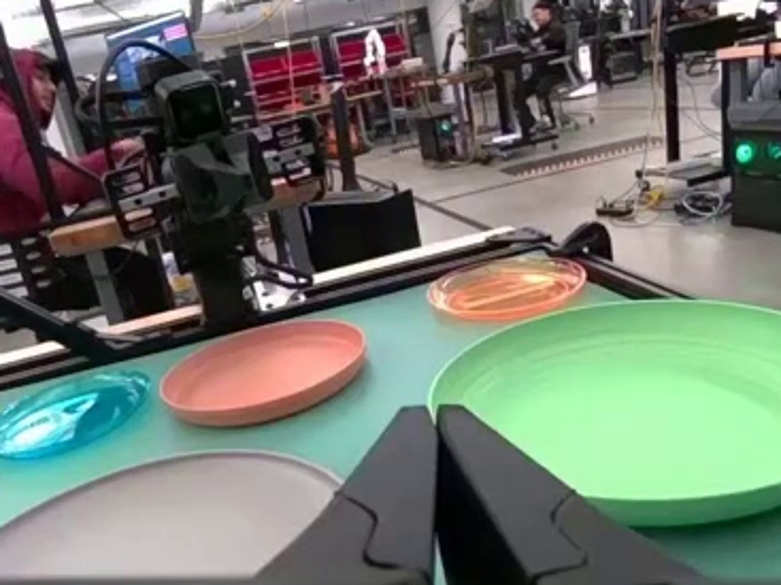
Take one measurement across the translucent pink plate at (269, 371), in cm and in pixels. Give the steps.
True span ~ 18.1 cm
Edge pixels: (167, 402), (365, 345)
Span in pixels = sqrt((365 - 167)**2 + (402 - 345)**2) = 206 px
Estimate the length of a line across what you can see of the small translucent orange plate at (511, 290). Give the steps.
True span ~ 15.4 cm
Edge pixels: (428, 299), (585, 280)
Span in pixels = sqrt((585 - 428)**2 + (299 - 280)**2) = 158 px
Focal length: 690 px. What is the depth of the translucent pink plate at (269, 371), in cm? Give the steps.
Depth = focal length * true span / span in pixels = 690 * 18.1 / 206 = 60.6 cm
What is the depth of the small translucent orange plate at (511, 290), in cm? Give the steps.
Depth = focal length * true span / span in pixels = 690 * 15.4 / 158 = 67.3 cm
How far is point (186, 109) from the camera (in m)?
0.571
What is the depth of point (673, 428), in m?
0.435
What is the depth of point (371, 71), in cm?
519.2
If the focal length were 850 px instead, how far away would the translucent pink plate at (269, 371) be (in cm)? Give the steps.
Depth = focal length * true span / span in pixels = 850 * 18.1 / 206 = 74.7 cm
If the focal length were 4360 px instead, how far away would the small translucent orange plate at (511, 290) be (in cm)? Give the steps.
Depth = focal length * true span / span in pixels = 4360 * 15.4 / 158 = 425.0 cm
